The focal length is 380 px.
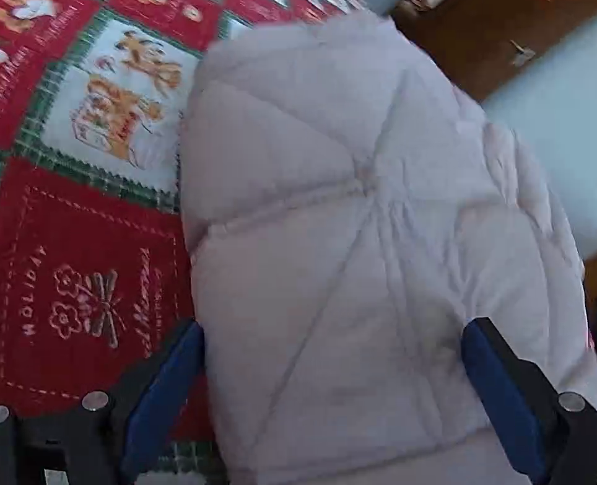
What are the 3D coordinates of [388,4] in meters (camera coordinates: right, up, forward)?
(0.910, 2.514, 3.362)

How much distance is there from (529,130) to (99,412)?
2.230m

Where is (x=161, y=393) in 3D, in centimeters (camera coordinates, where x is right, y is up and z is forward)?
(-3.5, -3.8, 8.6)

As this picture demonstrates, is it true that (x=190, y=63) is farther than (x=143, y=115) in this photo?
Yes

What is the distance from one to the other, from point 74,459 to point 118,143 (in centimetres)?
16.8

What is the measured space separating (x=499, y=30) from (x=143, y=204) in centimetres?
244.6

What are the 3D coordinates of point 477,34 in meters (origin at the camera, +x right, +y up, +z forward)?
(1.116, 1.312, 1.954)

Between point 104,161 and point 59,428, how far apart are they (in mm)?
145

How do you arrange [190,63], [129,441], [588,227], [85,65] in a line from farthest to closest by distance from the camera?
[588,227]
[190,63]
[85,65]
[129,441]

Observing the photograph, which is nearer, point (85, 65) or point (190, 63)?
point (85, 65)

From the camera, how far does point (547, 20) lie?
1552mm

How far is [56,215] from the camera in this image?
14.2 centimetres

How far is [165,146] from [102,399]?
16.4cm

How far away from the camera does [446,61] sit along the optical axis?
214.6 centimetres

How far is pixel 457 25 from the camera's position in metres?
2.082

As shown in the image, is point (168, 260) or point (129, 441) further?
point (168, 260)

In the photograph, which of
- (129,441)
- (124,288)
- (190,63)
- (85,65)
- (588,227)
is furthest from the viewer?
(588,227)

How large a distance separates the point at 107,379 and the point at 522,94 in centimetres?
234.0

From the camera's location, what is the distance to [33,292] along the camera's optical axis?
11.9cm

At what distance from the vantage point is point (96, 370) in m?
0.124

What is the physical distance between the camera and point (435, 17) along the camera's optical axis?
2.247 m

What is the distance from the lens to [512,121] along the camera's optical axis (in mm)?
1840

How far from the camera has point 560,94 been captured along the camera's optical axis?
1601 millimetres
